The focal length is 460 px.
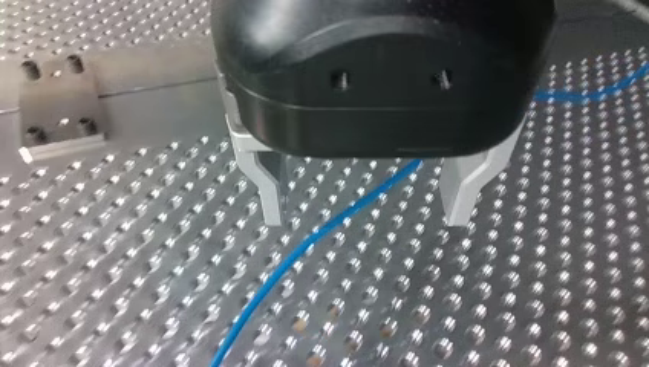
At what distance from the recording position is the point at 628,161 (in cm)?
34.6

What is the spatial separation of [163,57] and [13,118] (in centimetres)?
11.9

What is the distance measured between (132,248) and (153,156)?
73mm

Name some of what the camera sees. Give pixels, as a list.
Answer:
- cable (306, 245)

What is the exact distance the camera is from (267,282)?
241mm

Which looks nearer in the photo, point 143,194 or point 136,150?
point 143,194

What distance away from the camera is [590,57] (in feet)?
1.466

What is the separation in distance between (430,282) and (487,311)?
32mm

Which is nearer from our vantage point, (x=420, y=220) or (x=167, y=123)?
(x=420, y=220)

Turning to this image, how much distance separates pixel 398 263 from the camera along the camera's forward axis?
26.3 centimetres

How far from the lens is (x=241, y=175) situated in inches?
11.86

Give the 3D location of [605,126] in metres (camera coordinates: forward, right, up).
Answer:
(0.373, 0.220, 0.057)

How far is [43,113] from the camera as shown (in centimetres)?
31.5

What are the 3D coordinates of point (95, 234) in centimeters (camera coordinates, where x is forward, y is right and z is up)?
(25.9, -13.0, -2.0)

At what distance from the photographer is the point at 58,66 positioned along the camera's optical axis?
0.353m

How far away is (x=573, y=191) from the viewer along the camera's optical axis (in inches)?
12.50

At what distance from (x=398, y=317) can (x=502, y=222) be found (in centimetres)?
10.1

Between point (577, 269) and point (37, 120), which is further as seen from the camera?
point (37, 120)
